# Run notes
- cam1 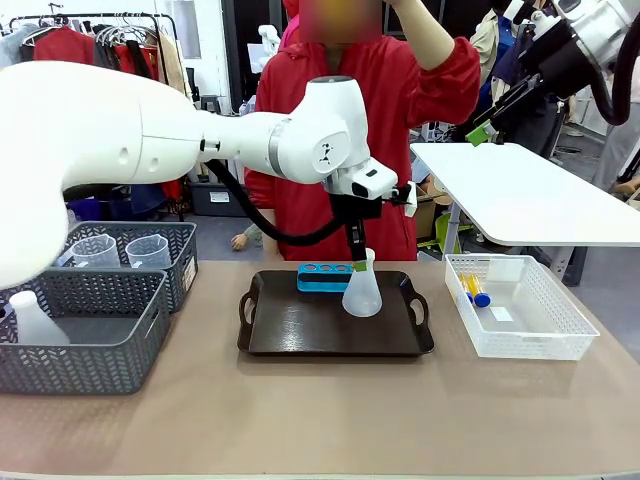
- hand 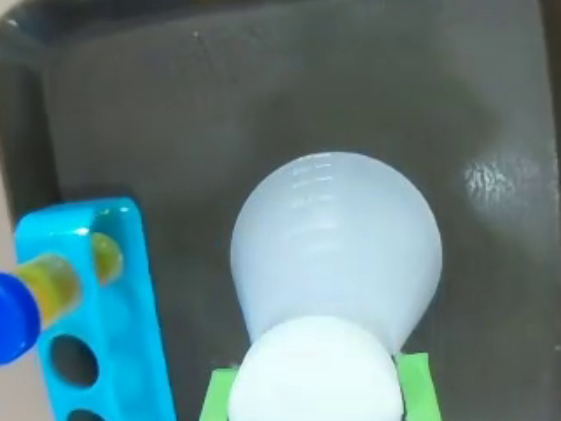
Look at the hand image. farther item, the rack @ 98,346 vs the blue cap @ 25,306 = rack
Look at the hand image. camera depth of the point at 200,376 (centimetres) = 32.8
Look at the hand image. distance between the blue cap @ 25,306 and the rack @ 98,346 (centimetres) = 6.3
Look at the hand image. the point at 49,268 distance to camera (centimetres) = 25.5
